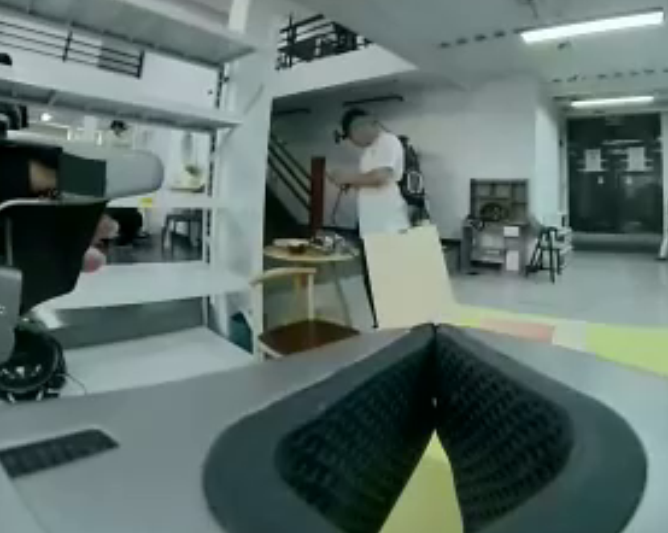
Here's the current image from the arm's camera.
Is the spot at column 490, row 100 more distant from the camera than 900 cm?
No.
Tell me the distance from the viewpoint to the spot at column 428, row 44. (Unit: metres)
3.516 m.
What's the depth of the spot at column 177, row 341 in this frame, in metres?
2.258 m.
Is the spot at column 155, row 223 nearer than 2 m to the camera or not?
No.
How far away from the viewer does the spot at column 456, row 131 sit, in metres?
4.760 m.
